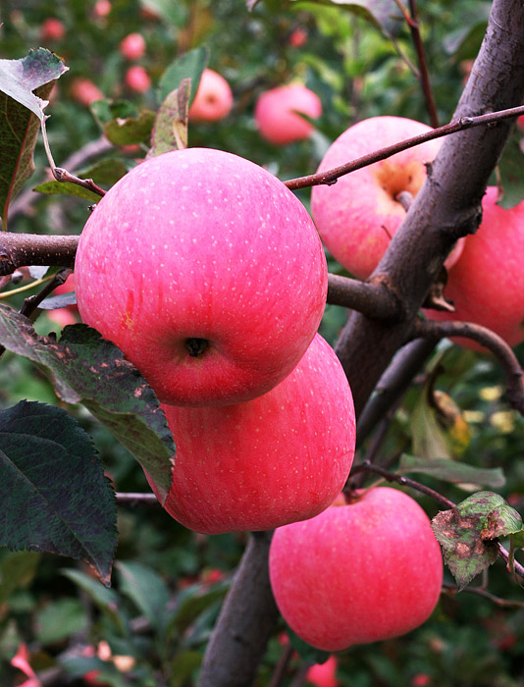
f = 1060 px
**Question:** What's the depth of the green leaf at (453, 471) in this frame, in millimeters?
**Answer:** 582 mm

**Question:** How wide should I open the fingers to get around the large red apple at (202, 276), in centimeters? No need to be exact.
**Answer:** 9 cm

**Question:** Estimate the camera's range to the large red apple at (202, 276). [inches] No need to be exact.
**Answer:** 14 in

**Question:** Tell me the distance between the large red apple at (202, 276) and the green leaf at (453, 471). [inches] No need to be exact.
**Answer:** 11 in

